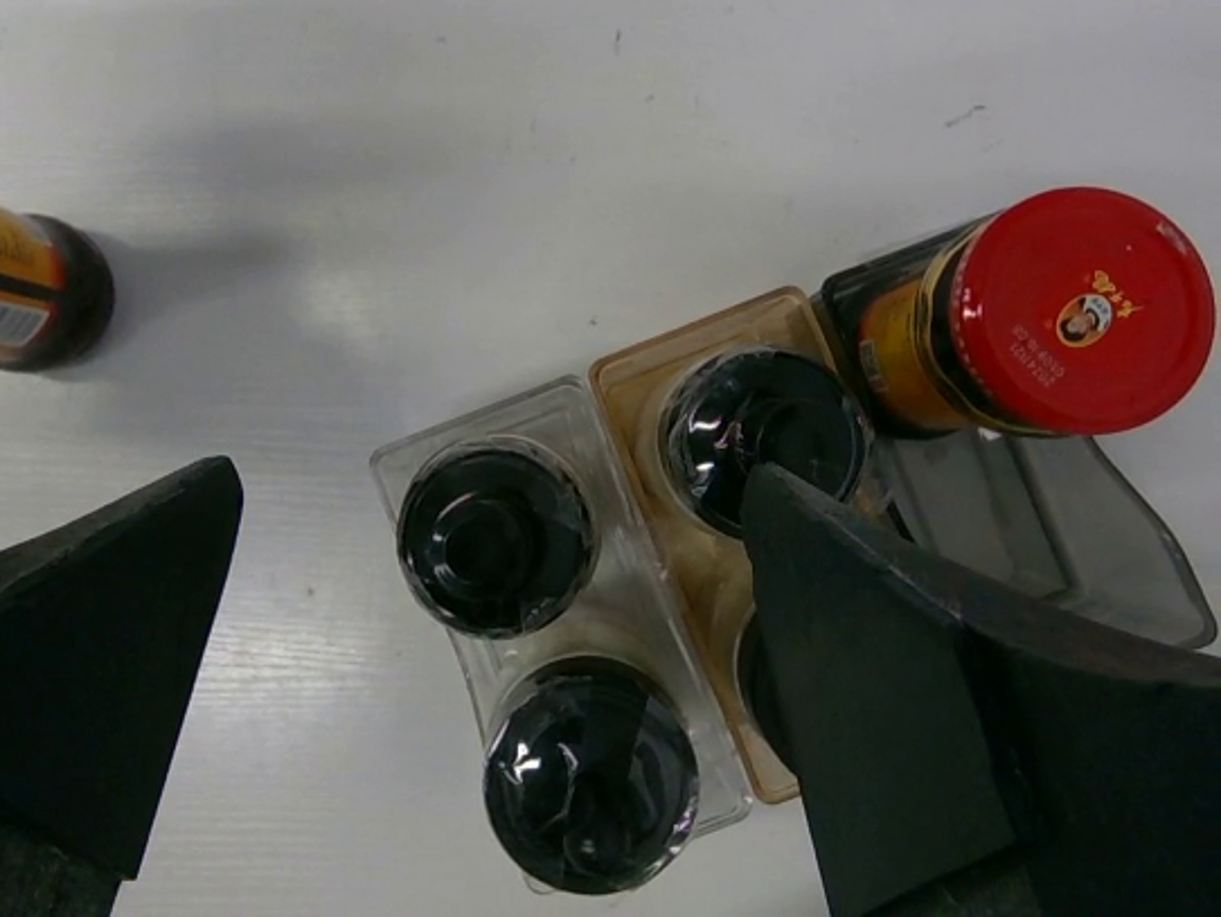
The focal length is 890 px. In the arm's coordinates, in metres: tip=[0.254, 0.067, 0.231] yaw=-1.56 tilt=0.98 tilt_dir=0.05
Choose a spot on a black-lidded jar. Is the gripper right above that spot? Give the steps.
Black-lidded jar: pixel (593, 776)
Where the gripper would land: (528, 473)
Gap right in the picture: about 0.018 m
Gap up in the picture: about -0.083 m
Picture right, in the arm's axes = (cos(yaw), sin(yaw)) = (cos(-1.56), sin(-1.56)) = (0.011, -1.000)
Picture up, in the arm's axes = (-sin(yaw), cos(yaw)) = (1.000, 0.011)
Move = gap right * picture right + gap up * picture up = 0.018 * (0.011, -1.000) + (-0.083) * (1.000, 0.011) = (-0.083, -0.019) m
Goal = tip + move = (0.254, 0.067) + (-0.083, -0.019) = (0.171, 0.048) m
Length of the move = sqrt((-0.083)^2 + (-0.019)^2) = 0.085 m
Lined up (within 0.02 m)? 0.085 >= 0.02, so no
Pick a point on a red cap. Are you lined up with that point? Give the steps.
Red cap: pixel (1082, 303)
Where the gripper would land: (528, 473)
Gap right in the picture: about 0.144 m
Gap up in the picture: about 0.044 m
Picture right, in the arm's axes = (cos(yaw), sin(yaw)) = (cos(-1.56), sin(-1.56)) = (0.011, -1.000)
Picture up, in the arm's axes = (-sin(yaw), cos(yaw)) = (1.000, 0.011)
Move = gap right * picture right + gap up * picture up = 0.144 * (0.011, -1.000) + 0.044 * (1.000, 0.011) = (0.046, -0.144) m
Goal = tip + move = (0.254, 0.067) + (0.046, -0.144) = (0.300, -0.077) m
Length of the move = sqrt(0.046^2 + (-0.144)^2) = 0.151 m
Lined up (within 0.02 m)? 0.151 >= 0.02, so no
